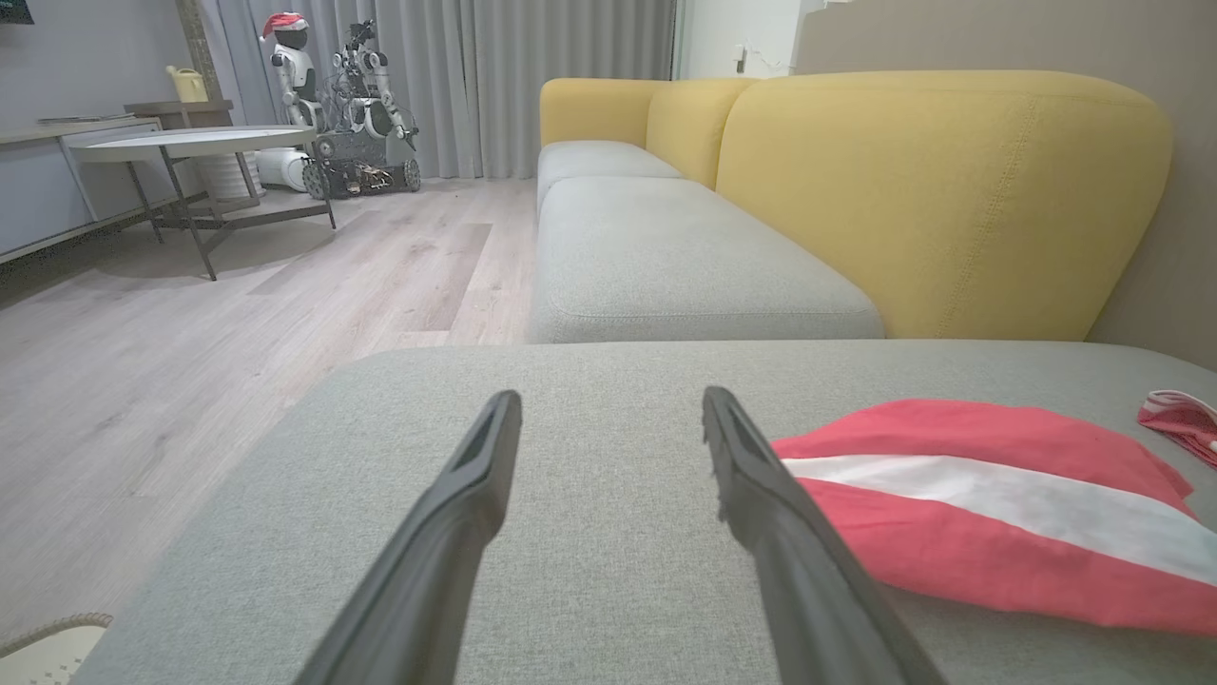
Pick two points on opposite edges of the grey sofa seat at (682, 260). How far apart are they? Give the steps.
Actual span ~ 53.2 cm
Edge pixels: (537, 260), (819, 260)
Apparent span = 819 - 537 = 282 px
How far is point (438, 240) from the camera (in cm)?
210.9
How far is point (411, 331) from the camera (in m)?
1.326
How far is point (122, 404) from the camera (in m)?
0.991
